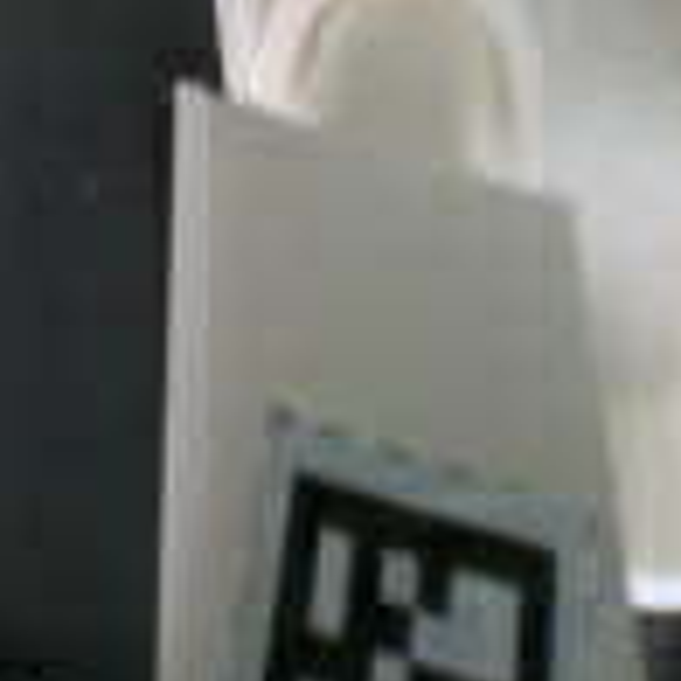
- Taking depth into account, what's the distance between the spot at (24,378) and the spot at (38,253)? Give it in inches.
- The distance is about 0.6 inches.
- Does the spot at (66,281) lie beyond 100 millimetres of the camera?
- yep
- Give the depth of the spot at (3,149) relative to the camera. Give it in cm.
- Looks like 16.3 centimetres.
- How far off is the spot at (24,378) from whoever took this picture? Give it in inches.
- The spot at (24,378) sits about 7.0 inches away.
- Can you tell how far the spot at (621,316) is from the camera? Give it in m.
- I'd say 0.156 metres.
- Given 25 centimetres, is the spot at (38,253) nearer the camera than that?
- yep
